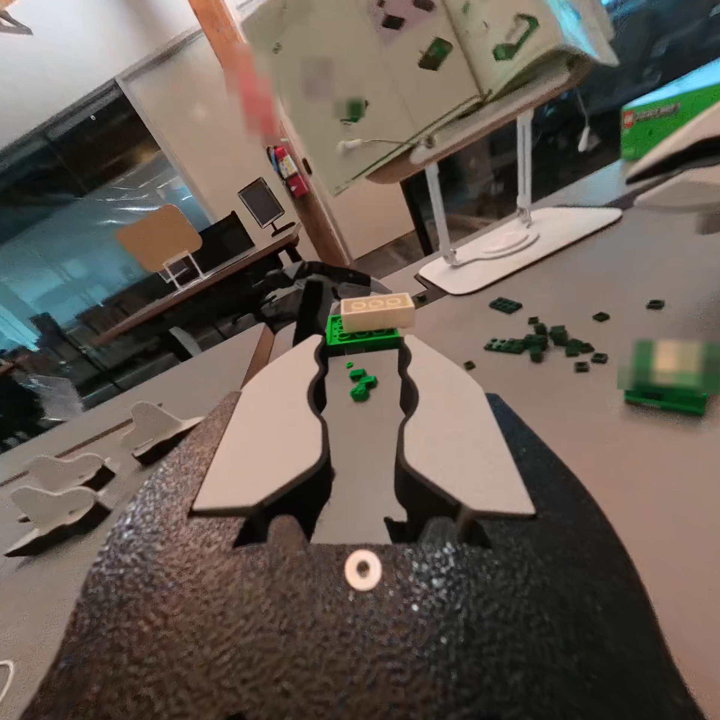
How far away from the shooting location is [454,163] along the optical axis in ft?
11.426

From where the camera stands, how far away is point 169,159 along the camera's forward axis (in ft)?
10.195

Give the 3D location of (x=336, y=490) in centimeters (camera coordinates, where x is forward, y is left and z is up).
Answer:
(22.1, 1.7, -9.5)

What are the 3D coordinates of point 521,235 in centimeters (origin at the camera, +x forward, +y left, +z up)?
(41.3, -22.1, 17.1)

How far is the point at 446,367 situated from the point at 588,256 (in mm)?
329

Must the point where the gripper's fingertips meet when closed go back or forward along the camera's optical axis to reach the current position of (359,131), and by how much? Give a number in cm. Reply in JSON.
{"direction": "forward", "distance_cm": 16.8}

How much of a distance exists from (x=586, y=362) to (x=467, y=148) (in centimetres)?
382.2

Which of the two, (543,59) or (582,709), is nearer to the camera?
(582,709)

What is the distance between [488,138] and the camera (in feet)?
8.175

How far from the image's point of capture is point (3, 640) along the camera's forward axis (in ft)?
0.655

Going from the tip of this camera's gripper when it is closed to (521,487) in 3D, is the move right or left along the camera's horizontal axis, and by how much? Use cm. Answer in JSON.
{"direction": "right", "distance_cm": 3.5}

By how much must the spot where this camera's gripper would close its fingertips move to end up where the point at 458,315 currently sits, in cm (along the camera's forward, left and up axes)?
(20.0, -11.2, 4.2)

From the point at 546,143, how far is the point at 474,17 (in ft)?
10.234

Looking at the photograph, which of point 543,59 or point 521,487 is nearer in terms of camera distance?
point 521,487

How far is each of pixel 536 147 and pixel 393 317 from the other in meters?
3.301

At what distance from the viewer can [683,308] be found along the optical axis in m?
0.218

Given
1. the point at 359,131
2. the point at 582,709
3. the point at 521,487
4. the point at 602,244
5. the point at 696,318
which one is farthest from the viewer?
the point at 602,244

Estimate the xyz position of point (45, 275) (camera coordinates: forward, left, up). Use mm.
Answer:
(3540, 3680, 991)

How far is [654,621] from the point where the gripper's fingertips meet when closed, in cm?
11.8

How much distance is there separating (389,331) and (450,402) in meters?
0.053

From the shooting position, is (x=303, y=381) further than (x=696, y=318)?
No

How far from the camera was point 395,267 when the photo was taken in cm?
286.6

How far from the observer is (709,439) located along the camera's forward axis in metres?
0.149

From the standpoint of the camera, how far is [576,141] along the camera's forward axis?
109.69 inches

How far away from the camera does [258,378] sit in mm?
99

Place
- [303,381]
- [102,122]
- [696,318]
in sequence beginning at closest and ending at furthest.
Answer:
[303,381] < [696,318] < [102,122]

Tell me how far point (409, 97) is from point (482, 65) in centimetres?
8.3
